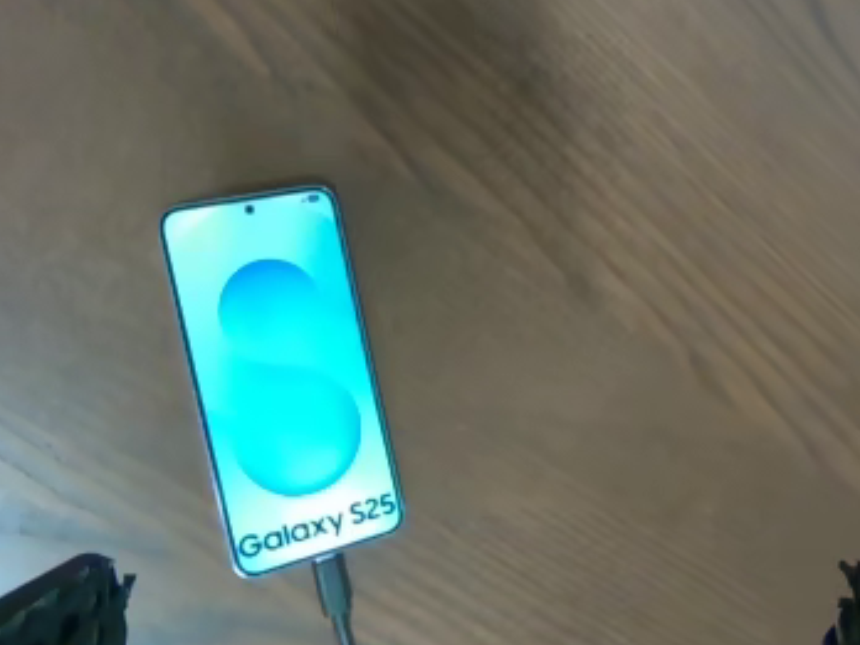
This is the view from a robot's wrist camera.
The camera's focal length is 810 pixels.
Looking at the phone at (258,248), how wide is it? About 6.6 centimeters
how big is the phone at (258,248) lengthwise About 14.4 centimeters
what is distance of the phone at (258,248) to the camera About 31.3 centimeters
